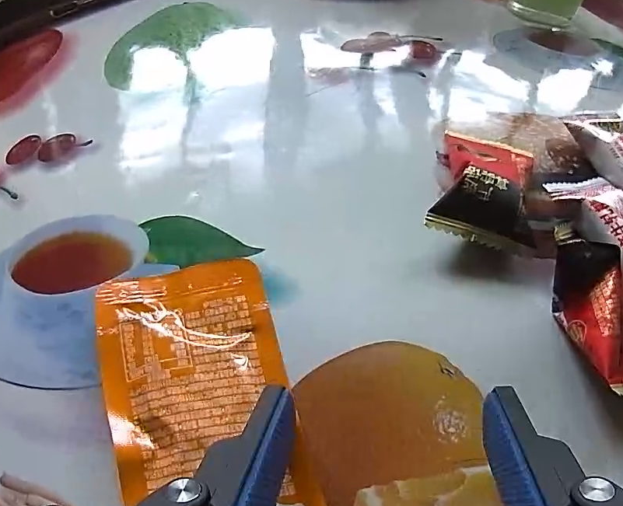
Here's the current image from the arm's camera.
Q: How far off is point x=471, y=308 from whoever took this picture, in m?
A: I'd say 0.145 m.
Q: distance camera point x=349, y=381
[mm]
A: I'd estimate 133 mm.
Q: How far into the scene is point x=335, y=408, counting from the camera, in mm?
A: 128 mm, roughly.
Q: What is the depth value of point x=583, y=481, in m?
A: Estimated at 0.068 m.
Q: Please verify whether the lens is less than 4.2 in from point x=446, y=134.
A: No.
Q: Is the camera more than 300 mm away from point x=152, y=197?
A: No.
